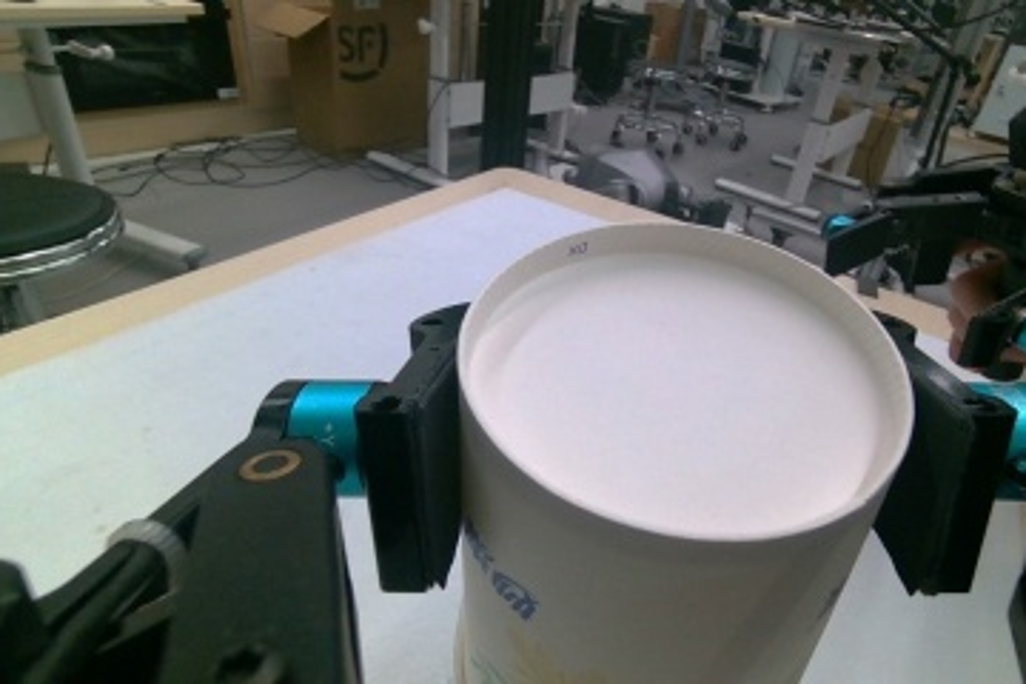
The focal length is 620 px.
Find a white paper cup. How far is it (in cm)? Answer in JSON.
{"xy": [685, 383], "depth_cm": 8.5}
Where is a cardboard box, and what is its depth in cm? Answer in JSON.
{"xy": [357, 44], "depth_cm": 230.2}
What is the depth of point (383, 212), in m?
0.62
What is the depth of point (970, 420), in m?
0.07
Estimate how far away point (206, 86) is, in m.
2.38
